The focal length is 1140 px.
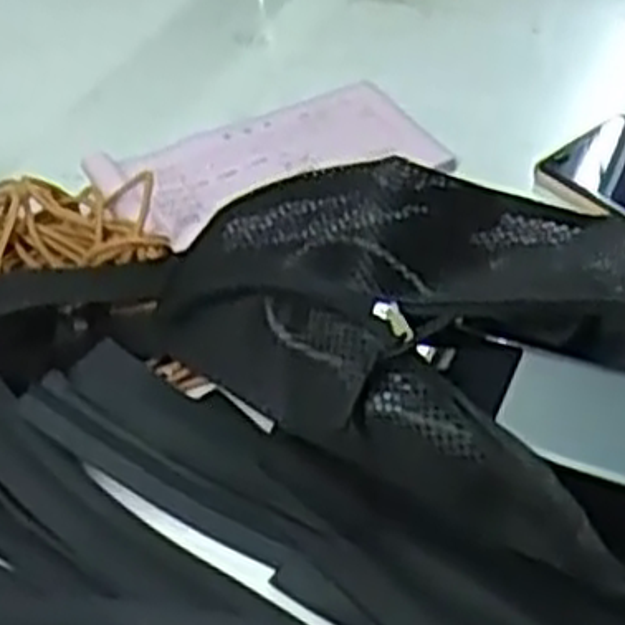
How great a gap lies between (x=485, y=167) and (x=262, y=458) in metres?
0.24

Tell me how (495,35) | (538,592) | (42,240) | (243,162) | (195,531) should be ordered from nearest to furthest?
(538,592), (195,531), (42,240), (243,162), (495,35)

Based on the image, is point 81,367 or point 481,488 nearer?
point 481,488

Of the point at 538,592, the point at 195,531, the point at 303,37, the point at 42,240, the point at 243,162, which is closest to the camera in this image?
the point at 538,592

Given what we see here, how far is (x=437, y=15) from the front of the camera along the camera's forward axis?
77.1cm

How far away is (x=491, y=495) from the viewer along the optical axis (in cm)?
44.4

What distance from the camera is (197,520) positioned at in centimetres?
48.5

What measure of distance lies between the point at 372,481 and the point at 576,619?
0.10 metres

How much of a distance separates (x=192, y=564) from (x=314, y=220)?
179 millimetres

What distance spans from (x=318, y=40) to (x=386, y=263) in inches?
12.46

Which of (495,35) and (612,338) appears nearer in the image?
(612,338)

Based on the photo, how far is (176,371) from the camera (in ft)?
1.78

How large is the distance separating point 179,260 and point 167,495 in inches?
5.25

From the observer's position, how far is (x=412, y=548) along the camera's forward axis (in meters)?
0.46

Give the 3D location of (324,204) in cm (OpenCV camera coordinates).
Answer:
(0.6, -5.3, 55.6)

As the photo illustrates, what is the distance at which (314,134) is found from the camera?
67.2cm

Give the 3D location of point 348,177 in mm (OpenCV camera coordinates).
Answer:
(17, -66, 553)

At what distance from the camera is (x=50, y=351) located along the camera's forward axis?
528mm

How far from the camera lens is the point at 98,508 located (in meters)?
0.49

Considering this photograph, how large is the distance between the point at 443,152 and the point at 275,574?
290 mm

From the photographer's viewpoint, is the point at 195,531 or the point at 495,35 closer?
the point at 195,531

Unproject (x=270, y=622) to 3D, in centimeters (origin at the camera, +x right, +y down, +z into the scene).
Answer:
(-1.6, 11.6, 44.3)

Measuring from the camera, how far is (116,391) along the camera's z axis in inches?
20.52
